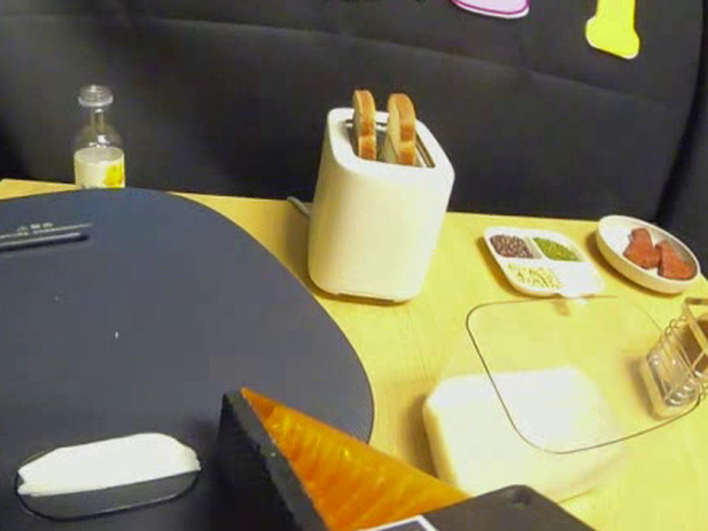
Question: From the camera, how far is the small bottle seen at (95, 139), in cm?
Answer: 50 centimeters

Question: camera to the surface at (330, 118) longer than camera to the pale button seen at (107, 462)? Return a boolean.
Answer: true

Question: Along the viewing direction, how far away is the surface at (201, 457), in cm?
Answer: 15 centimeters

